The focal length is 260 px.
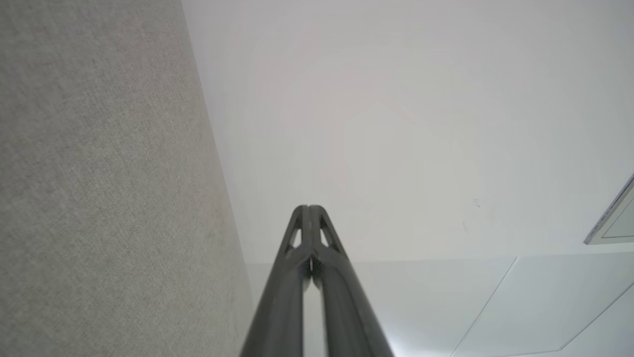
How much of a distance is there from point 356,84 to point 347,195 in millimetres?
270

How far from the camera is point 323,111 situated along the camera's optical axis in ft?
1.758

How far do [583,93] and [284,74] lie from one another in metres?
0.592

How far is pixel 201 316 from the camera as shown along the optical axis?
315 millimetres

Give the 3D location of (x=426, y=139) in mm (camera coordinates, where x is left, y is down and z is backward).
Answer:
(-231, -84, -548)

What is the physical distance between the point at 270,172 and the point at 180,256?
373 mm

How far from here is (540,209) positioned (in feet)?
2.111

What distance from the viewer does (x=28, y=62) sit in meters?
0.120

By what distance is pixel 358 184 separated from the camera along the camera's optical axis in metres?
0.631

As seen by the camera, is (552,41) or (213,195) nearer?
(213,195)

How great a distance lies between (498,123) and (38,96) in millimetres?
652

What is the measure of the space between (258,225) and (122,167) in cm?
56.2

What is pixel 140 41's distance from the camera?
0.694 ft

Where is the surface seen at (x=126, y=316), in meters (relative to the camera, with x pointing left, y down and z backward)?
(0.145, 0.106, -0.191)

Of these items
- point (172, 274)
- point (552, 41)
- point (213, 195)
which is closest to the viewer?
point (172, 274)

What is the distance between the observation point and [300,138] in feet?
1.883

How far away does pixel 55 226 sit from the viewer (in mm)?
136

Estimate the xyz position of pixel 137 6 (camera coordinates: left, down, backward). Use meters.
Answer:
(0.155, -0.149, -0.208)

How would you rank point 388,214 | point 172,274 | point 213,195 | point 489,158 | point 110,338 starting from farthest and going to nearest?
point 388,214, point 489,158, point 213,195, point 172,274, point 110,338

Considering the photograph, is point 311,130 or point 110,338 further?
point 311,130

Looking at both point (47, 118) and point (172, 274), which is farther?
point (172, 274)

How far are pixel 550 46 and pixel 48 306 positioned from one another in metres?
0.715

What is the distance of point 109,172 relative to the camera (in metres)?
0.175
